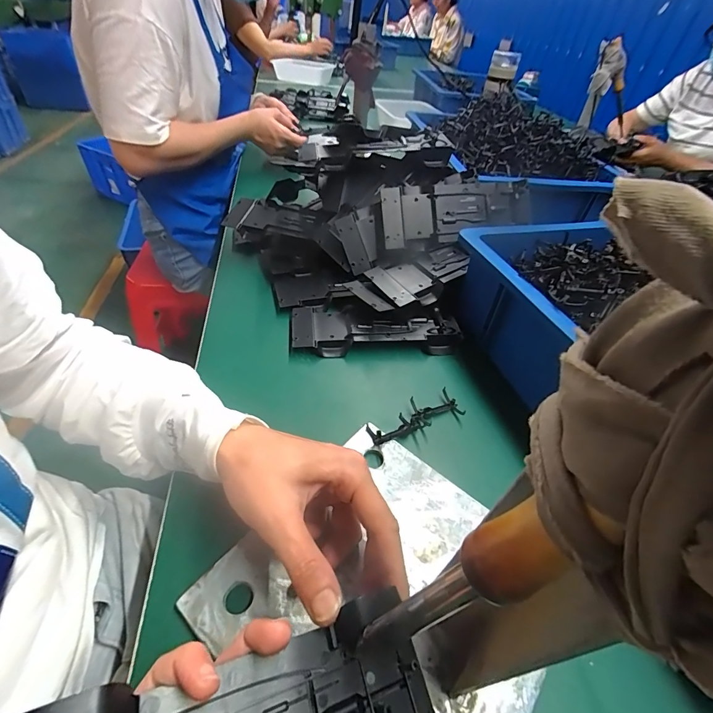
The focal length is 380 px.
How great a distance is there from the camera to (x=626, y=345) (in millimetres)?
88

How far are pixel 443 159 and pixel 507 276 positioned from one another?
8.42 inches

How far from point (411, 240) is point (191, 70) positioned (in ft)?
1.89

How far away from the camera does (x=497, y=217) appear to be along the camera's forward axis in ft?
1.58

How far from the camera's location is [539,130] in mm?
703

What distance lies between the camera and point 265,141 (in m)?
0.78

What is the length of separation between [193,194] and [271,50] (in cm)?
171.6

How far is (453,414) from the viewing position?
1.244 ft

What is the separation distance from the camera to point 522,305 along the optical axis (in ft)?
1.14

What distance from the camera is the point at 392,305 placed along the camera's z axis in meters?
0.43

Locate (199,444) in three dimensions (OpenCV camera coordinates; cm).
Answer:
(-10.5, 5.9, 25.0)

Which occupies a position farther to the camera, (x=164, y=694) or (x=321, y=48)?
(x=321, y=48)

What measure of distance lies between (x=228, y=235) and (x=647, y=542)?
2.004 feet

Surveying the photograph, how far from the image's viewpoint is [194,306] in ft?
3.28

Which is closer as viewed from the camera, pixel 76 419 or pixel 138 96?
pixel 76 419

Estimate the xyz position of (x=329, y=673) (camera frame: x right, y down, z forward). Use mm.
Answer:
(-13, 150, 178)

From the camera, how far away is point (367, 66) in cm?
82.7

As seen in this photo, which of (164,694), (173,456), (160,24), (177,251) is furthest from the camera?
(177,251)

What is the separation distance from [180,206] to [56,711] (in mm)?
884

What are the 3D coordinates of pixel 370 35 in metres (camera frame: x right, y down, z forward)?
(0.029, -0.667, 0.780)

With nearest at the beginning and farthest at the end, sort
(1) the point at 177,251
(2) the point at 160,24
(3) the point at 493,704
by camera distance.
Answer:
(3) the point at 493,704, (2) the point at 160,24, (1) the point at 177,251

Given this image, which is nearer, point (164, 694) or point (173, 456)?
point (164, 694)

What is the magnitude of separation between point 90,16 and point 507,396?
2.710 feet
